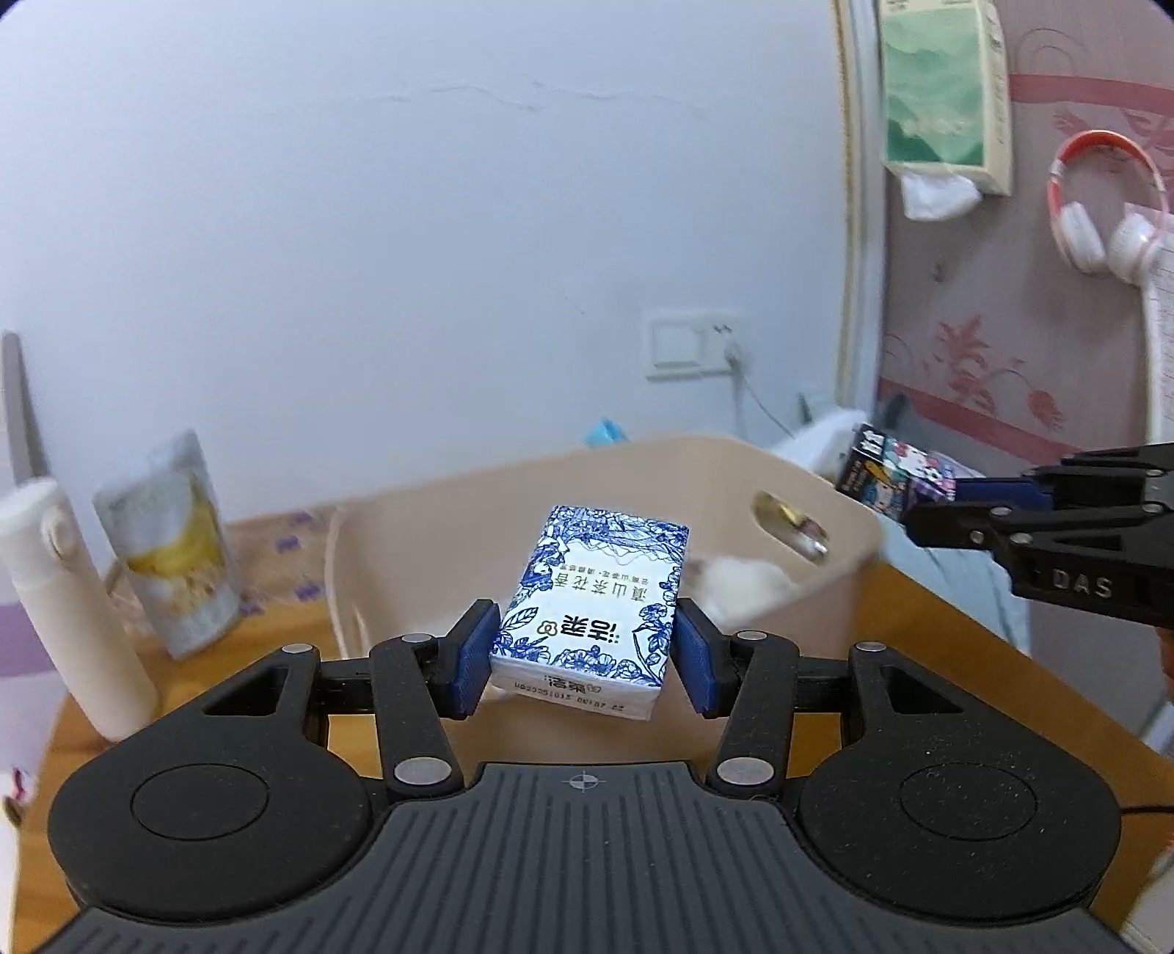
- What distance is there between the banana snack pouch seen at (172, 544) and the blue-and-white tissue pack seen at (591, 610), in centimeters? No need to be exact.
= 37
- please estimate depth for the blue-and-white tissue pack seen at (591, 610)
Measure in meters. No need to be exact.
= 0.14
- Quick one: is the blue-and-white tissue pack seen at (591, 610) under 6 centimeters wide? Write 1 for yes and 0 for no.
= 1
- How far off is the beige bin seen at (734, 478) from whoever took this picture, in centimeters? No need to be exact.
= 41
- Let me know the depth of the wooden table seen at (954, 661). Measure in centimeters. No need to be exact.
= 32
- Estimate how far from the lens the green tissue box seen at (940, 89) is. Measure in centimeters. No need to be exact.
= 45
